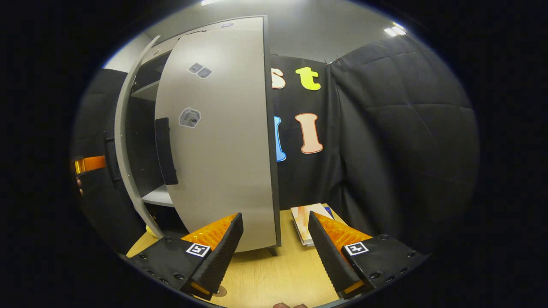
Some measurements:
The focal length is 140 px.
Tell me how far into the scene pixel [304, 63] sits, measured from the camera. 90.0 centimeters
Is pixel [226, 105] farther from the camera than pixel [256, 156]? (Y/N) N
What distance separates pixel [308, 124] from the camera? 90.8 centimeters
